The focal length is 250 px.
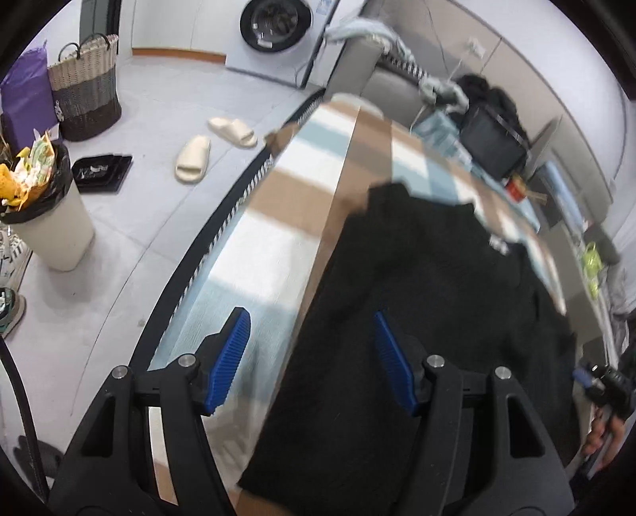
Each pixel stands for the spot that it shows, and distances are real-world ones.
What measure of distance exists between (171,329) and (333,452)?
0.397 feet

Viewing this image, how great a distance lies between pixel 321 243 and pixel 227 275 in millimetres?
78

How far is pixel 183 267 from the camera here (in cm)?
60.1

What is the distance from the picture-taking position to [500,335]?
17.5 centimetres

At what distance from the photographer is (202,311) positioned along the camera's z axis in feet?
0.46

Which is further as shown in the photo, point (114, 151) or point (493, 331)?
point (114, 151)

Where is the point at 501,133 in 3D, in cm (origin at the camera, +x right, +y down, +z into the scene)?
(69.6, -42.1, 60.6)

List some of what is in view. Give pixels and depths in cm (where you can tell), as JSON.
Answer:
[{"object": "black ribbed garment", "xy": [429, 301], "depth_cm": 18.0}, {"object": "washing machine", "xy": [276, 24]}, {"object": "woven basket", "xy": [85, 87]}, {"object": "bin", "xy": [47, 214]}]

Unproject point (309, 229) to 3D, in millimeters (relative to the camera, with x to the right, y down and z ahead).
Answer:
(0, -17, 199)

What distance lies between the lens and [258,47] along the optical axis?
3.754 feet

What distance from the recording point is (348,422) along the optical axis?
11.7 centimetres

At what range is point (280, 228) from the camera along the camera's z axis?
191 millimetres

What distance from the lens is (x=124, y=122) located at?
83.0cm

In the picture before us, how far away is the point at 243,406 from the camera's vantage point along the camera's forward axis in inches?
4.64

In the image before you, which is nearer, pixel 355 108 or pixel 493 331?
pixel 493 331

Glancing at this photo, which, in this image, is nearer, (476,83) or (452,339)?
(452,339)

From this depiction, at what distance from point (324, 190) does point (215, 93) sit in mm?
1351

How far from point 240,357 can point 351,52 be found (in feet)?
4.72
